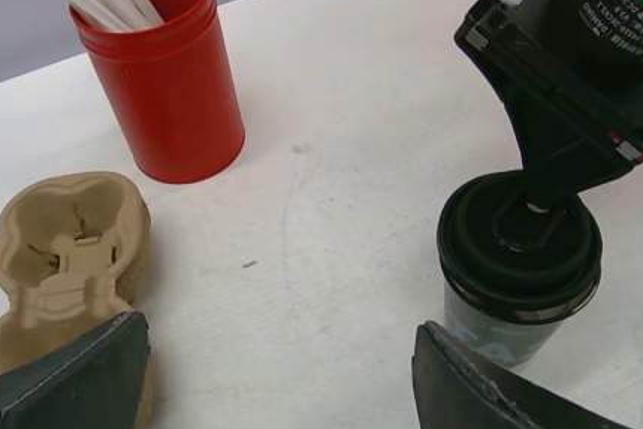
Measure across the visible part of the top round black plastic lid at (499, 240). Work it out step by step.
Real size ≈ 9.0 cm
Edges: (441, 215), (597, 283)
Size in the image = √((597 - 441)² + (283 - 215)²) = 170 px
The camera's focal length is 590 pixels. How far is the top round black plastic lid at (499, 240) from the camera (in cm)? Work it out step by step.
Depth = focal length × real size / size in the image = 590 × 9.0 / 170 = 31.2 cm
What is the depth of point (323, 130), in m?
0.540
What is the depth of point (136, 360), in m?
0.140
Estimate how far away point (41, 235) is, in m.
0.445
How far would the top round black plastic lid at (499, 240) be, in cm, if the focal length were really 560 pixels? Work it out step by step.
Depth = focal length × real size / size in the image = 560 × 9.0 / 170 = 29.6 cm
